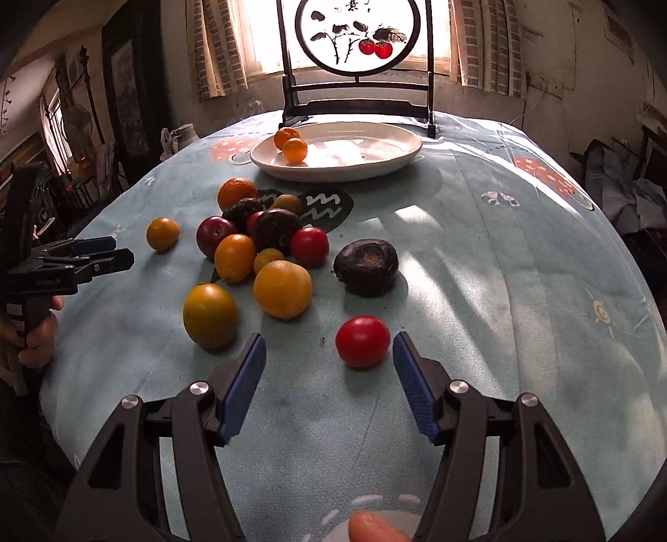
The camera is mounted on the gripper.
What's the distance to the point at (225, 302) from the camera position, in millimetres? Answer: The depth is 148 mm.
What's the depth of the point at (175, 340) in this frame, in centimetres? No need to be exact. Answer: About 16 cm from the camera.
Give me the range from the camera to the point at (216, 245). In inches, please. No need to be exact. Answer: Approximately 8 in.
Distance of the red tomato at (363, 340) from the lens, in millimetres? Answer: The depth is 130 mm.
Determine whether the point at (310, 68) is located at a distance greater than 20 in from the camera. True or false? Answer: true
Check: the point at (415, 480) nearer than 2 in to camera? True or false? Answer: false
